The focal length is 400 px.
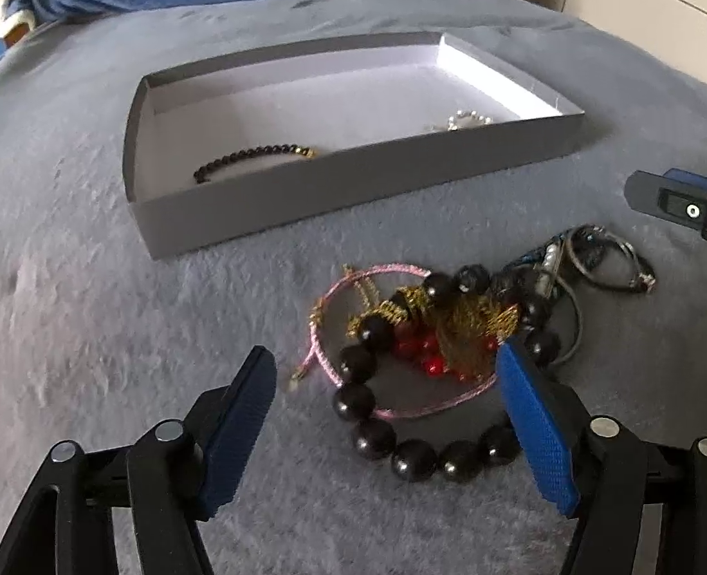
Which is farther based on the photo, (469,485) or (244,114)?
(244,114)

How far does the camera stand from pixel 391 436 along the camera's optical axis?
121 millimetres

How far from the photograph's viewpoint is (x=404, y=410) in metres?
0.135

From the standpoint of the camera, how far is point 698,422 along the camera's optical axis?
117 millimetres

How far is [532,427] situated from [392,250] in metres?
0.115

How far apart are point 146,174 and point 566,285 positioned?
230mm

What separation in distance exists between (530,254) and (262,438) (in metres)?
0.146

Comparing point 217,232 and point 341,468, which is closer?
point 341,468

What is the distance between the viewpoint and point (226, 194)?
16.4 cm

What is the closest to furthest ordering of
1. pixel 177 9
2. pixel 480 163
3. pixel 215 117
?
pixel 480 163 → pixel 215 117 → pixel 177 9

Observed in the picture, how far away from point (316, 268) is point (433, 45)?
0.296 m

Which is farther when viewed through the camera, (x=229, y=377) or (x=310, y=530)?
(x=229, y=377)

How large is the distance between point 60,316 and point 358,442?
152 millimetres

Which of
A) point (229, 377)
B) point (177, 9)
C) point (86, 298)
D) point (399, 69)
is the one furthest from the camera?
point (177, 9)

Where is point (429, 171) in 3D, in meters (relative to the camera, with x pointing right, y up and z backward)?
(0.041, 0.063, -0.207)

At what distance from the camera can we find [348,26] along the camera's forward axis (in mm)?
473

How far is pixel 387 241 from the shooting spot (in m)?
0.189

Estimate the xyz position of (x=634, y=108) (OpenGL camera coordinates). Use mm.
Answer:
(322, 200, -337)

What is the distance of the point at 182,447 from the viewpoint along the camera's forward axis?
7.2 centimetres

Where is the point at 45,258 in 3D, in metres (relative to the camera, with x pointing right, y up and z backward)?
(-0.179, 0.011, -0.178)

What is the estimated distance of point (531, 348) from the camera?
13.6 centimetres

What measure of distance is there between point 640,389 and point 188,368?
18.4 centimetres

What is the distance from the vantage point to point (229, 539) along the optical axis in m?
0.102
